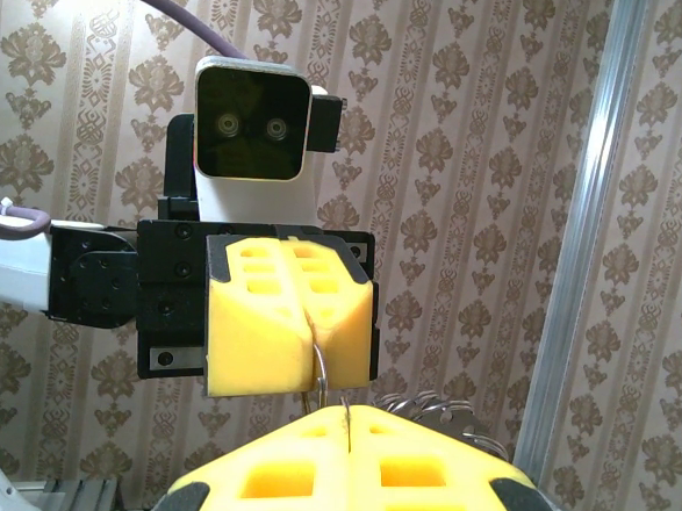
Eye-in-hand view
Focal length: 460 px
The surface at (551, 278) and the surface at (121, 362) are 0.740m apart.
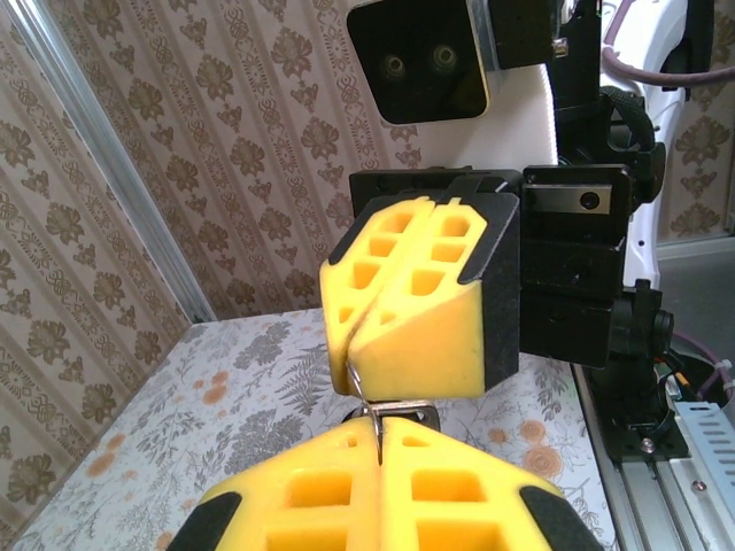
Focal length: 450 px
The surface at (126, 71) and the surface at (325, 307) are 0.823m apart.
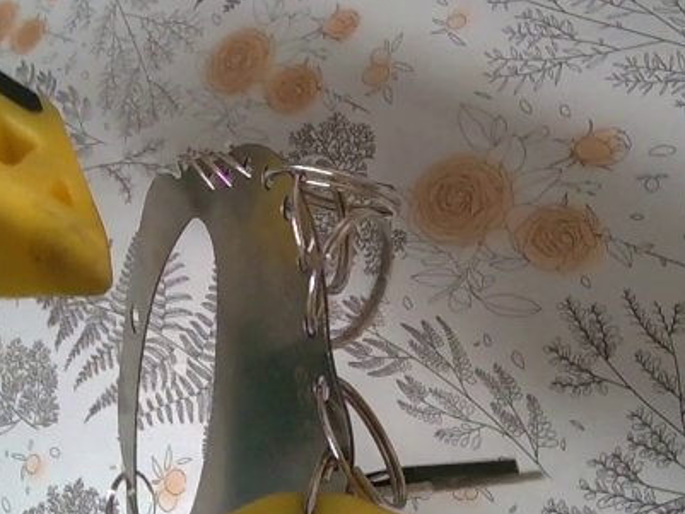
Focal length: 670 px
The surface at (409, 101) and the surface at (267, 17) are 0.102m apart.
